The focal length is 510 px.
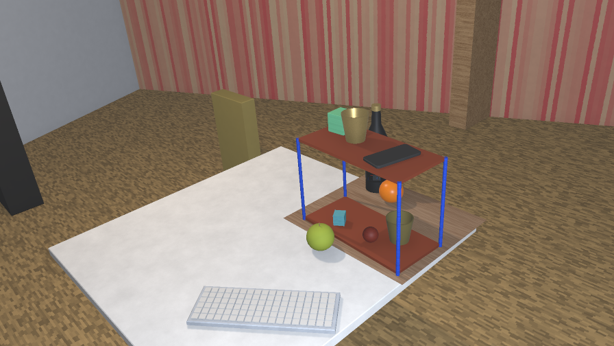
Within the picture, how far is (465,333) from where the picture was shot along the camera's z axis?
6.708ft

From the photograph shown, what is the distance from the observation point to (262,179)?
6.101 ft

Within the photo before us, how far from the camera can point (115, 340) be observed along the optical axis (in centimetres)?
214.7

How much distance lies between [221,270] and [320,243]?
28.3cm

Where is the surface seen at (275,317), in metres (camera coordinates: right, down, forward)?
(-0.076, 0.342, 1.201)

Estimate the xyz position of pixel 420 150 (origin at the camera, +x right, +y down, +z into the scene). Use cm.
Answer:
(30.2, -6.1, 134.8)

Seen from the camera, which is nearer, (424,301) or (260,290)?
(260,290)

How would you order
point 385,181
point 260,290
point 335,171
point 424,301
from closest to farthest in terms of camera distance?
point 260,290 → point 385,181 → point 335,171 → point 424,301

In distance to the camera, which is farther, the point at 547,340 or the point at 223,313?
the point at 547,340

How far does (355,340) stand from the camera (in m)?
2.052

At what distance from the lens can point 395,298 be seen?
225.3cm

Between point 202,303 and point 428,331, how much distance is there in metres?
1.156

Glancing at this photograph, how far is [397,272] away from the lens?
51.97 inches

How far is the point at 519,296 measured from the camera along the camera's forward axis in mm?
2215

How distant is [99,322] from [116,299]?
107.5cm

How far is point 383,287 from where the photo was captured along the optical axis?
50.85 inches

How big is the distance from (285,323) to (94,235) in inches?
30.07
